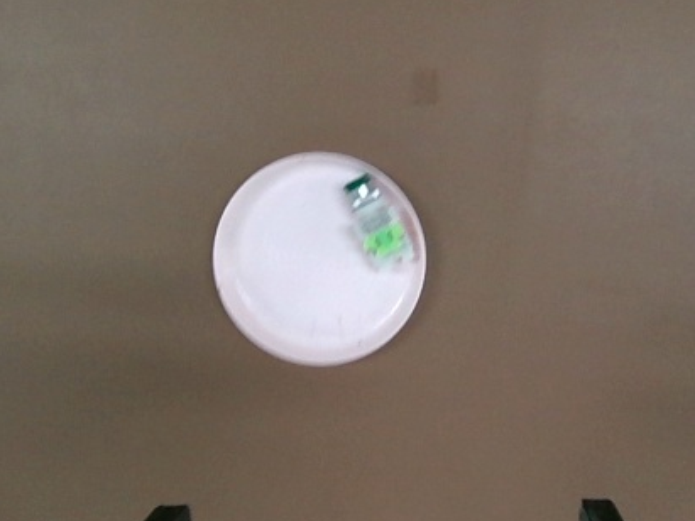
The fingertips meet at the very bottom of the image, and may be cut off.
Which way should I jog the tool to line it up with the plate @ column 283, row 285, left or right?
Left.
If the end effector travels 100 centimetres straight along where it's pointed, does it stop short of the plate? Write 1 for yes and 0 for no.
0
What is the vertical displacement of the plate from the gripper axis in the end effector's frame?
Up by 0.9 centimetres.
